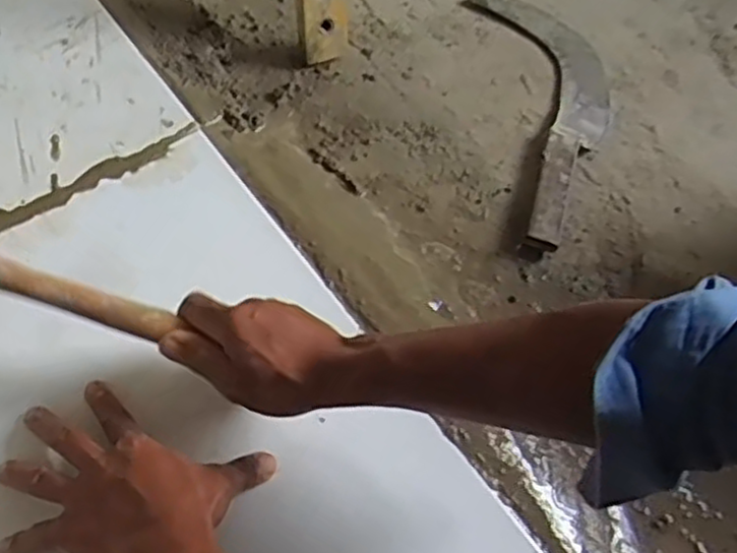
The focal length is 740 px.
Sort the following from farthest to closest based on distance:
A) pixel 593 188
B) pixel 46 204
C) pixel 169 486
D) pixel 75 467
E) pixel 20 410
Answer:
pixel 593 188 → pixel 46 204 → pixel 20 410 → pixel 75 467 → pixel 169 486

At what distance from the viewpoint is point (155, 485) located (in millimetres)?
446

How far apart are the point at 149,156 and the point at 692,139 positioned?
567 millimetres

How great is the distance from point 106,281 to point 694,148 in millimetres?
619

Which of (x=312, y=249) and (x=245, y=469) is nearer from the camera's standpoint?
(x=245, y=469)

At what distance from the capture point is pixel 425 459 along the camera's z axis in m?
0.582

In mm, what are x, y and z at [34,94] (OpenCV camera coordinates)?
(-326, -178, 699)

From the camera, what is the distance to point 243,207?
671 mm

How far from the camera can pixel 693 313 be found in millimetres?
379

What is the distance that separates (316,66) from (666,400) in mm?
555

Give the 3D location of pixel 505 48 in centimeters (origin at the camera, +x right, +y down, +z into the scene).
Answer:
(15.2, -25.7, 86.8)

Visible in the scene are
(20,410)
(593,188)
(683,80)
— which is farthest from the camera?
(683,80)

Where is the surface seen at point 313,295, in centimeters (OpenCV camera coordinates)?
(-4.9, 1.7, 64.2)

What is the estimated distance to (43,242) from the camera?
622 mm

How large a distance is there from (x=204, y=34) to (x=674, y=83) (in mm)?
522

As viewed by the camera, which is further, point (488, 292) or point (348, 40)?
point (348, 40)

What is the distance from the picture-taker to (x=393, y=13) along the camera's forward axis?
879 millimetres

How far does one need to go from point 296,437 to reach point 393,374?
5.03 inches

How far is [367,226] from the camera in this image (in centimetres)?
70.4

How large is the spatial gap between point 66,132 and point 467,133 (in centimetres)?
40.6

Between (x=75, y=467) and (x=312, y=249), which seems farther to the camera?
(x=312, y=249)

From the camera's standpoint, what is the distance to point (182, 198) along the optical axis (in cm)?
66.0

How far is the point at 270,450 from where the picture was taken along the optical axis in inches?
22.29
